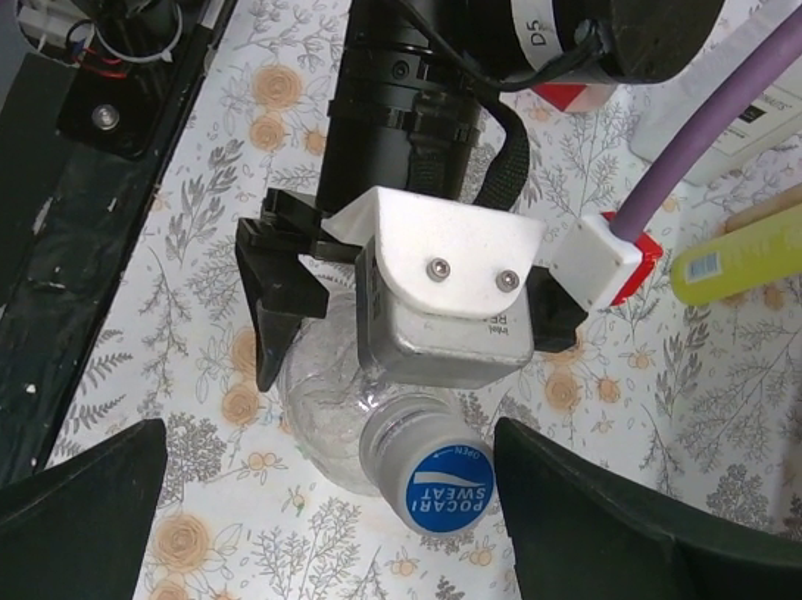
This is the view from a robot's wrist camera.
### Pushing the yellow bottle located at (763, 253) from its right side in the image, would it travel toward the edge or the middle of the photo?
the middle

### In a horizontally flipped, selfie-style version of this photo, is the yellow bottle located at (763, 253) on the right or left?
left

